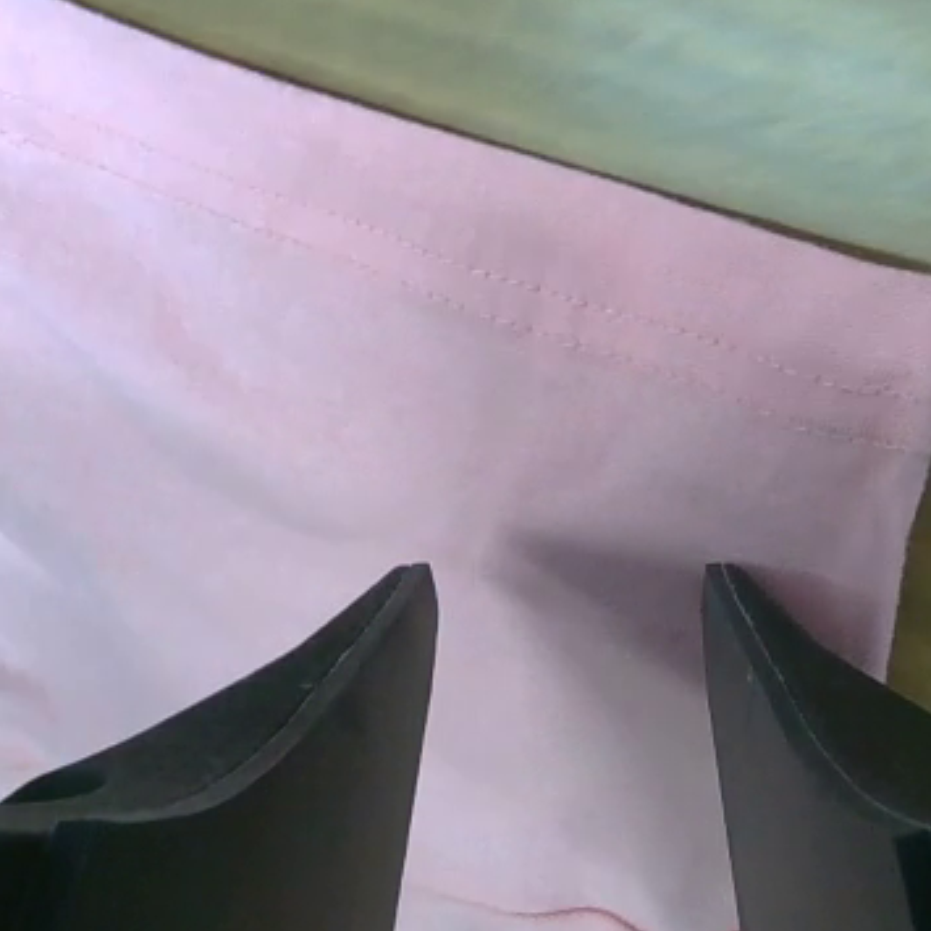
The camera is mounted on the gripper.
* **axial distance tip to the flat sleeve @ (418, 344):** 4 centimetres
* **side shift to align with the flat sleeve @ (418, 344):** left: 2 centimetres
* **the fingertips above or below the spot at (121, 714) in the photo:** above
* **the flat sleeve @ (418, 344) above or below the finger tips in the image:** above
